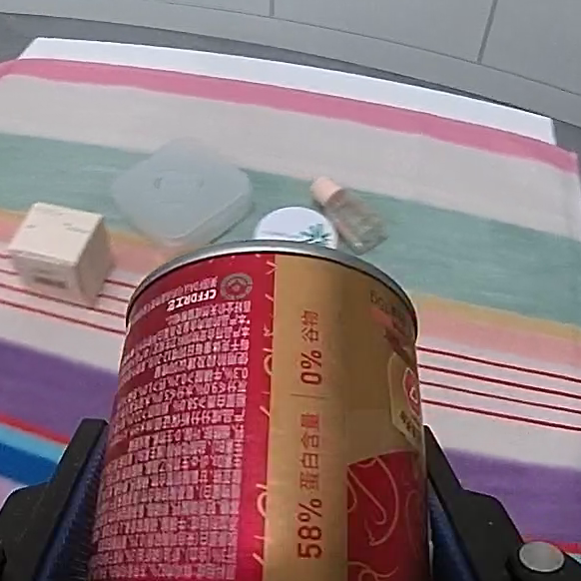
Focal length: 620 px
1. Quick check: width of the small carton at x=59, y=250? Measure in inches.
approximately 2.7 inches
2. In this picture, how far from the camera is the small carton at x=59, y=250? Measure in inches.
approximately 14.7 inches
